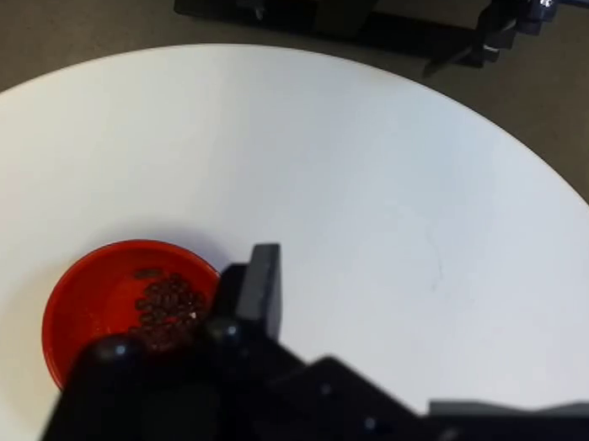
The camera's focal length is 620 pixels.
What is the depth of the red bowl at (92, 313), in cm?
48.4
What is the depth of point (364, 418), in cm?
8.8
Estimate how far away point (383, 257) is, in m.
0.570
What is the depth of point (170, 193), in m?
0.554
